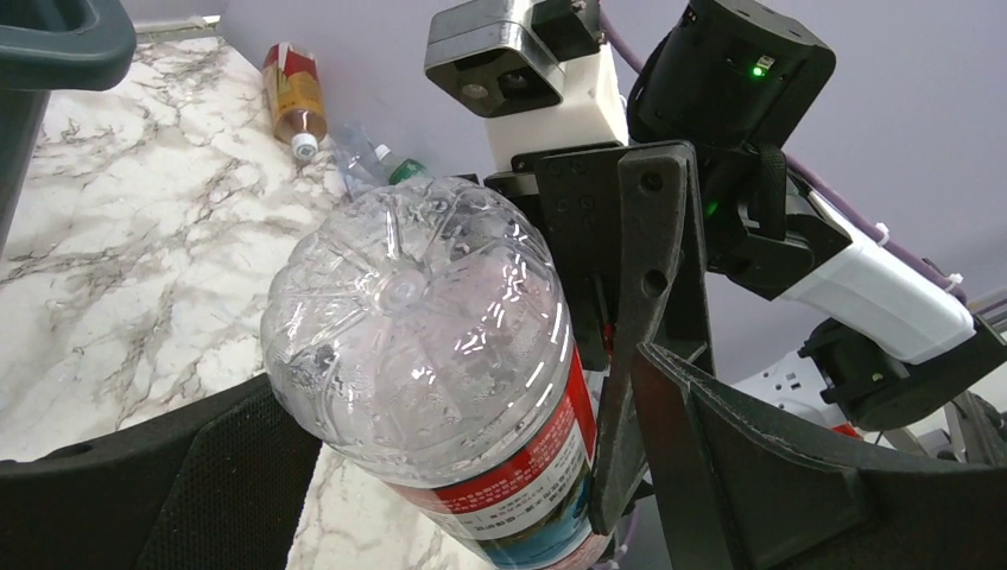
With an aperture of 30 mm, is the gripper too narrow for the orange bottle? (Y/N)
Y
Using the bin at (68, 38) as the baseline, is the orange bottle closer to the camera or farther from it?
farther
